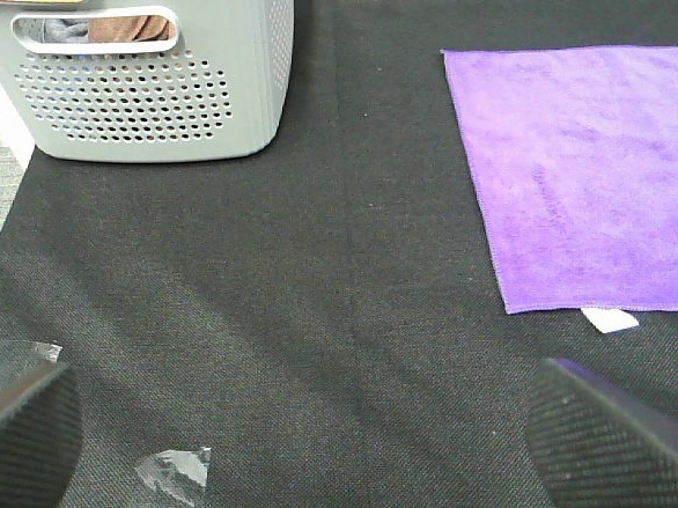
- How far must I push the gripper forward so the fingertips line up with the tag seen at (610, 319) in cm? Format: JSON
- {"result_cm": 25.7}
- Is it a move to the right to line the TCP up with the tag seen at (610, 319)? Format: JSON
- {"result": true}
